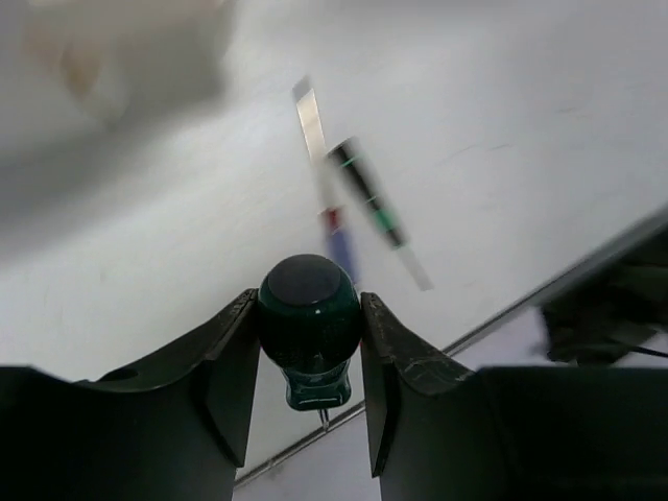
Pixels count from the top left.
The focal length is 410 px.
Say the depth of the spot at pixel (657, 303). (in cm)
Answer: Its depth is about 36.5 centimetres.
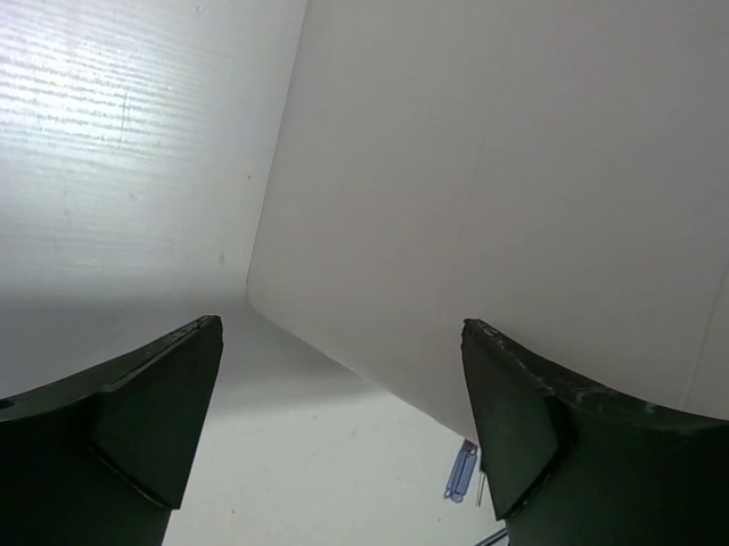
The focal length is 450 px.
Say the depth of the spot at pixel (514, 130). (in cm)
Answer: Its depth is about 14.7 centimetres.
